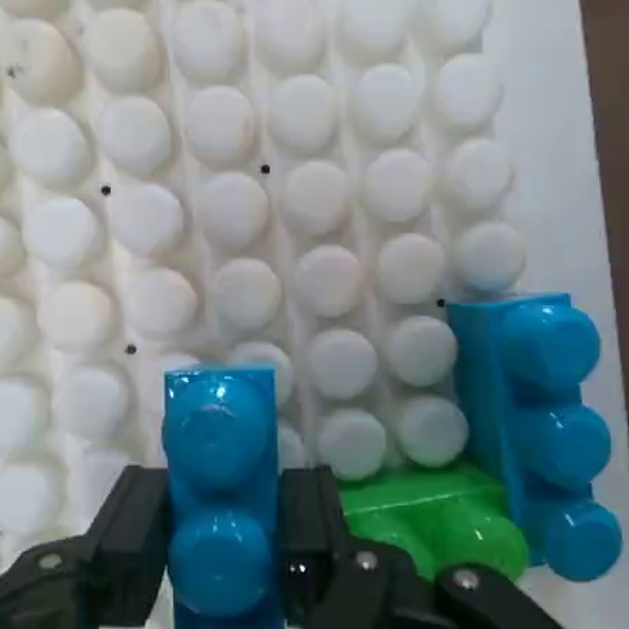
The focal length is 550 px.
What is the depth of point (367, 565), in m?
0.100
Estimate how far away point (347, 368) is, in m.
0.206
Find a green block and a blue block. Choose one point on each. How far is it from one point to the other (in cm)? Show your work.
Green block: at (429, 510), depth ≈ 18.7 cm
Blue block: at (219, 504), depth ≈ 12.6 cm
Offset across the image ≈ 7.1 cm
Depth offset = 18.7 - 12.6 = 6.1 cm
Total distance = √(offset across the image² + depth offset²) = √(7.1² + 6.1²) = 9.4 cm
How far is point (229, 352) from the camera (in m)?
0.208
